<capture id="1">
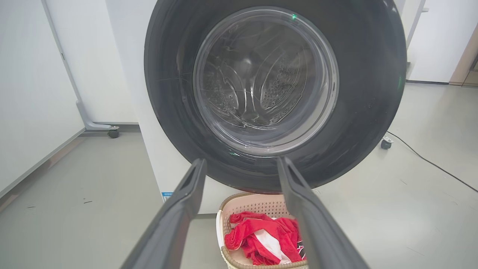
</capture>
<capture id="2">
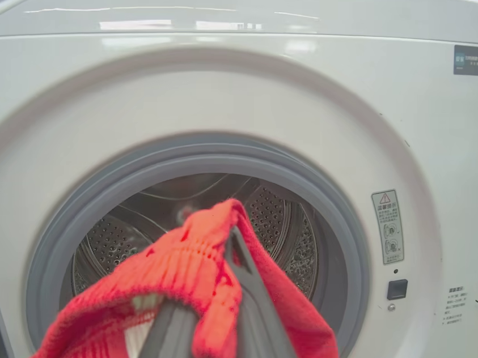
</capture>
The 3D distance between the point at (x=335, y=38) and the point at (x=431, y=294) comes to 25 centimetres.
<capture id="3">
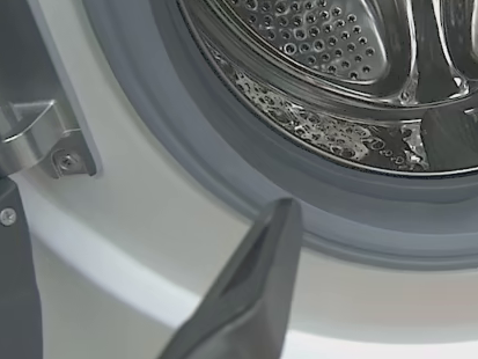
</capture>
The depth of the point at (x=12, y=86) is 25 centimetres.
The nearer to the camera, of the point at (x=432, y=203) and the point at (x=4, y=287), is the point at (x=4, y=287).
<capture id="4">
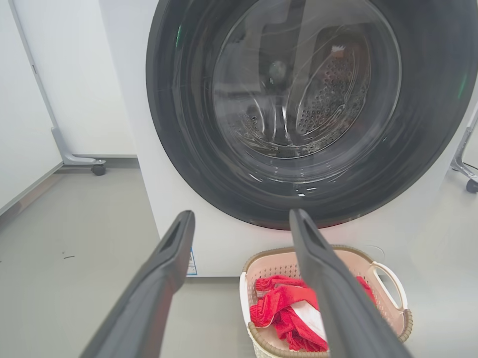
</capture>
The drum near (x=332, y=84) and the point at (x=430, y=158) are 18 centimetres apart.
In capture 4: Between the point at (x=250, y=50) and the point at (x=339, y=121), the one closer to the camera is the point at (x=250, y=50).
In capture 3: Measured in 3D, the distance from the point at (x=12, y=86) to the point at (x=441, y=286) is 23 centimetres.
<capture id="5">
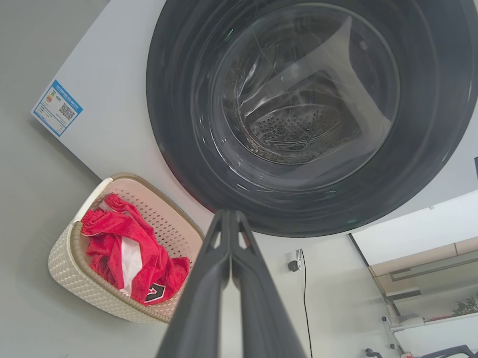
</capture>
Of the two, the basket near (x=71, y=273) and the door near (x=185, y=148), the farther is the door.
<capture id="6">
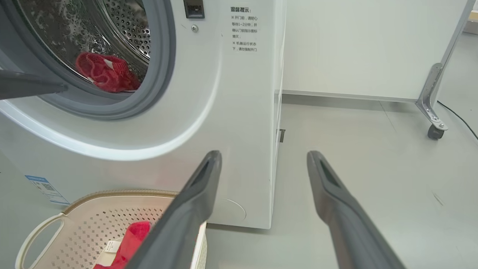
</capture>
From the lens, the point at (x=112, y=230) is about 46 centimetres away.
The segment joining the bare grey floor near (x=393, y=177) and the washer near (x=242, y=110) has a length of 54 centimetres.
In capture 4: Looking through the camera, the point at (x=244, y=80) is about 38 centimetres away.
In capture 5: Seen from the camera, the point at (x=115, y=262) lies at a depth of 37 centimetres.
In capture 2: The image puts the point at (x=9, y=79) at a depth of 15 centimetres.
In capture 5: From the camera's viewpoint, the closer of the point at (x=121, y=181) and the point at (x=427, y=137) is the point at (x=427, y=137).
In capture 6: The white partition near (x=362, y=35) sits 68 centimetres from the camera.
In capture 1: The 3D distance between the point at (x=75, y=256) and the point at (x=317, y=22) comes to 81 centimetres.
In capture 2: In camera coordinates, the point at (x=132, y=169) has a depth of 20 centimetres.
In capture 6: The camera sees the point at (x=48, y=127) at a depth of 39 centimetres.
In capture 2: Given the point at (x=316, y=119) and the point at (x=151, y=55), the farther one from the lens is the point at (x=316, y=119).
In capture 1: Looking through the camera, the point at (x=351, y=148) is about 35 centimetres away.
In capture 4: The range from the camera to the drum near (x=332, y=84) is 39 centimetres.
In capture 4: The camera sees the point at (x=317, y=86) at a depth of 39 centimetres.
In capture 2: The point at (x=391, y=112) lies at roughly 22 centimetres from the camera.
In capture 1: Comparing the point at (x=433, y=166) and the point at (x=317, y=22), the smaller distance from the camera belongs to the point at (x=317, y=22).
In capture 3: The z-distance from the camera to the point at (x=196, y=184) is 29 centimetres.
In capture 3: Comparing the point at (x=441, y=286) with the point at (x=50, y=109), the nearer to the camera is the point at (x=50, y=109).
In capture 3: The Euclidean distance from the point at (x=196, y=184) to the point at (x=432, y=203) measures 12 centimetres.
